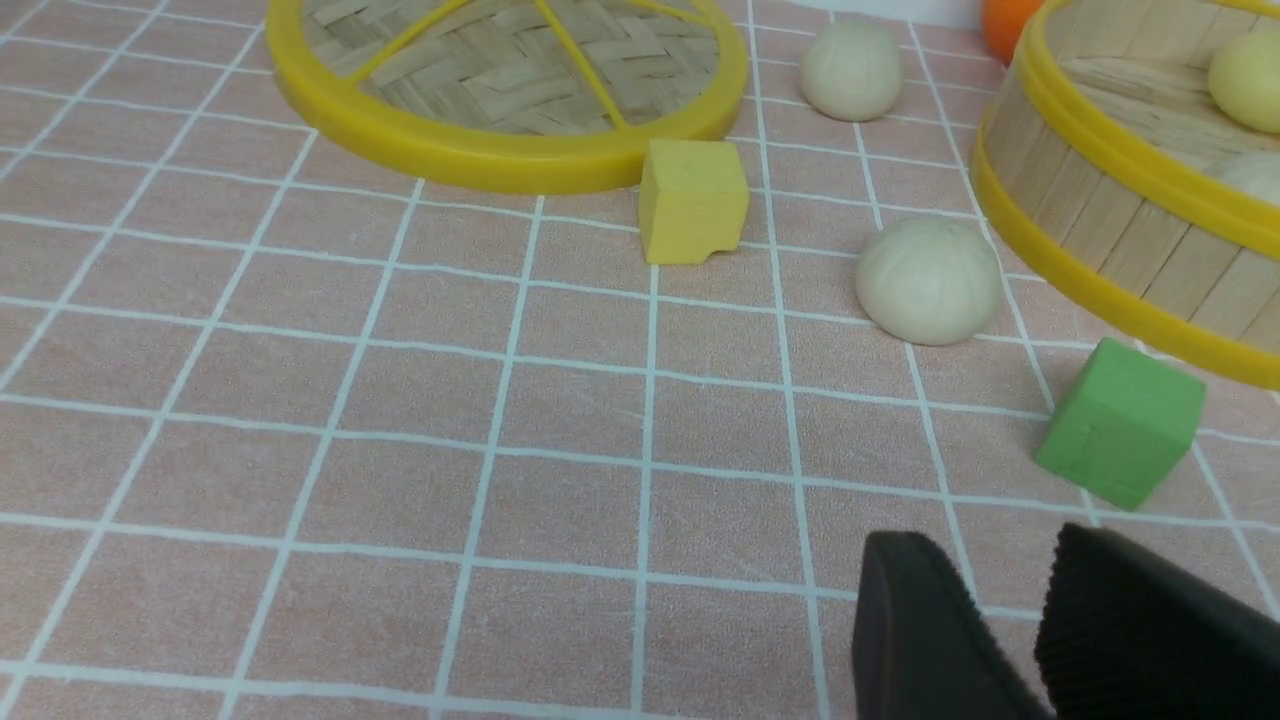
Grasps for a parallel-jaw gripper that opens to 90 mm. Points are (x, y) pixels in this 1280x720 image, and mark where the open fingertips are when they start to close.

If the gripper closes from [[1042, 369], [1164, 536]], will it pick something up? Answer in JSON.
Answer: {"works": true}

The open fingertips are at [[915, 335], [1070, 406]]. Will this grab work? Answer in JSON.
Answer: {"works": false, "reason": "finger_hits_object"}

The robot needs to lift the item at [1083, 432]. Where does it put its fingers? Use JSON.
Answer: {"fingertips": [[1017, 406], [1186, 489]]}

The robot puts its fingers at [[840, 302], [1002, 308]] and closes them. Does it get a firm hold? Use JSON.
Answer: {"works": true}

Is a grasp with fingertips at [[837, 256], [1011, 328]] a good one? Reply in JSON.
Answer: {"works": true}

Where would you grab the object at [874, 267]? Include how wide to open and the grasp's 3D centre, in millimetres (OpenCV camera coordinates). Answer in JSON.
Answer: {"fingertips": [[827, 261], [1014, 339]], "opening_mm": 75, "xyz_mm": [105, -28, 347]}

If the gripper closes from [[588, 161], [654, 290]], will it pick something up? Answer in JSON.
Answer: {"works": false, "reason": "slips"}

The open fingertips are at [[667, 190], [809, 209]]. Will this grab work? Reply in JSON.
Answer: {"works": false, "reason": "finger_hits_object"}

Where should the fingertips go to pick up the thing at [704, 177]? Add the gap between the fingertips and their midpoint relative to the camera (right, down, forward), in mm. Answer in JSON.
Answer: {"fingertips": [[613, 217], [756, 224]], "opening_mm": 59, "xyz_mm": [17, -60, 362]}

